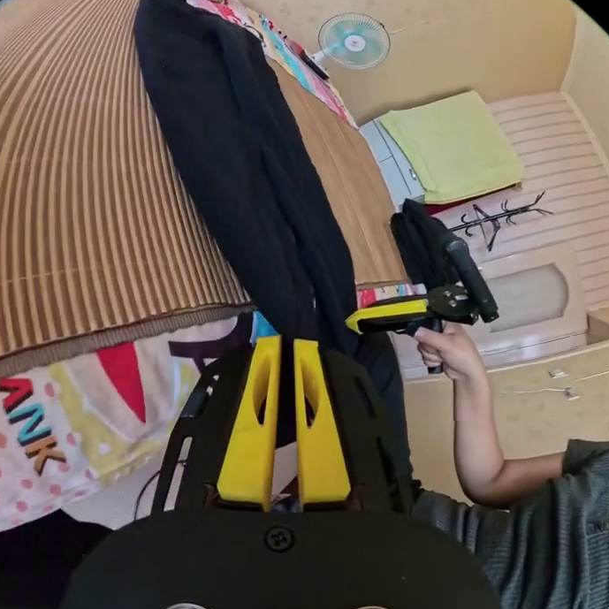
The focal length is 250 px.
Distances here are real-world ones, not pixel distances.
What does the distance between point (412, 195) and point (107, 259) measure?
2.311 m

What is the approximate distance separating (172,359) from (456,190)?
2.445 metres

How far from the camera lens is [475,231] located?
80.56 inches

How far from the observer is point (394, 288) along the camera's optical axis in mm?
803

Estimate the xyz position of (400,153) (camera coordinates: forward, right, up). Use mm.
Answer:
(1958, 860, 1376)

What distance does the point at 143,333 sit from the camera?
176 mm

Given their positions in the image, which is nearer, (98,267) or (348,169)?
(98,267)

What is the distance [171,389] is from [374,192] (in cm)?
103.6

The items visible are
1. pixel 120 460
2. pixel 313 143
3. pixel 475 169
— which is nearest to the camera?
pixel 120 460

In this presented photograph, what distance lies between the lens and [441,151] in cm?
182.6

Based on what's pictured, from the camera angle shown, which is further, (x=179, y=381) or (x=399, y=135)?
(x=399, y=135)

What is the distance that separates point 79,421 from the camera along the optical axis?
121mm

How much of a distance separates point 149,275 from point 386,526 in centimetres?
23.2

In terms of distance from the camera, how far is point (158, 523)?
0.120 ft

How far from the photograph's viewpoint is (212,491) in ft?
0.171

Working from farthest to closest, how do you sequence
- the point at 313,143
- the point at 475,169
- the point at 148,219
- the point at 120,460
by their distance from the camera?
the point at 475,169, the point at 313,143, the point at 148,219, the point at 120,460

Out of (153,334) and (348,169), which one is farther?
(348,169)

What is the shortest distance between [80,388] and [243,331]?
16.3 centimetres

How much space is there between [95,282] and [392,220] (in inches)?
42.37

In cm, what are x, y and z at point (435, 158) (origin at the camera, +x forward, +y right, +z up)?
(185.9, 114.5, 131.8)

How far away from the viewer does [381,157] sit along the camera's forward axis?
6.738 ft

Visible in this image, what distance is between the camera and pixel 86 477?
0.116m

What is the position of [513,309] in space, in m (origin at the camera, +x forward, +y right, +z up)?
(2.051, 2.152, 0.036)
